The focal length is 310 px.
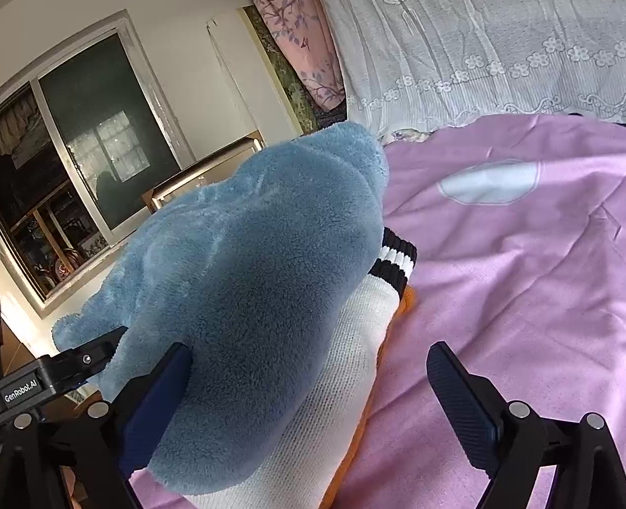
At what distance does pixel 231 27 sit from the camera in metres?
1.235

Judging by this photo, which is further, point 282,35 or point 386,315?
point 282,35

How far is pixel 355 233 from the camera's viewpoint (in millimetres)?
168

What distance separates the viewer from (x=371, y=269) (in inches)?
8.75

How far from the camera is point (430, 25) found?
22.51 inches

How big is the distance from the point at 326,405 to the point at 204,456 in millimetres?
70

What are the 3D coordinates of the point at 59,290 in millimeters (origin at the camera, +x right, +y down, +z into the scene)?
(-1371, 189, 1230)

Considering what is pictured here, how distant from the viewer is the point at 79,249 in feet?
4.928

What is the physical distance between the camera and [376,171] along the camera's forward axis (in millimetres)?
212

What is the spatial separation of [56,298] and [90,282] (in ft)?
0.783

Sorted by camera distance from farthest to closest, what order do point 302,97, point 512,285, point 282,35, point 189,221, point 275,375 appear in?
1. point 302,97
2. point 282,35
3. point 512,285
4. point 189,221
5. point 275,375

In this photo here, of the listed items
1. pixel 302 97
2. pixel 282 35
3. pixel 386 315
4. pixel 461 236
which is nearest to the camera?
pixel 386 315

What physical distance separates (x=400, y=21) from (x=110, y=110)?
1.400 meters

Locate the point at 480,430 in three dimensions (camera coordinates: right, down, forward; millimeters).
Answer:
(46, 48, 64)

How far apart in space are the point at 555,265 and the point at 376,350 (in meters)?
0.202

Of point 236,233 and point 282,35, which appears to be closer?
point 236,233

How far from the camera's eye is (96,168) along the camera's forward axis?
124.2 centimetres

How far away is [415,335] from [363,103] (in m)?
0.815

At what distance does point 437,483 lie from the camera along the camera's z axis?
0.420 ft

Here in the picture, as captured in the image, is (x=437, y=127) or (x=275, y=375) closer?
(x=275, y=375)

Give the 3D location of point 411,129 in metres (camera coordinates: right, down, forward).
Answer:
(0.266, -0.336, 0.747)

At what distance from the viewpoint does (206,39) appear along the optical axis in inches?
48.07

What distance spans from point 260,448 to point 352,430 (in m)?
0.067
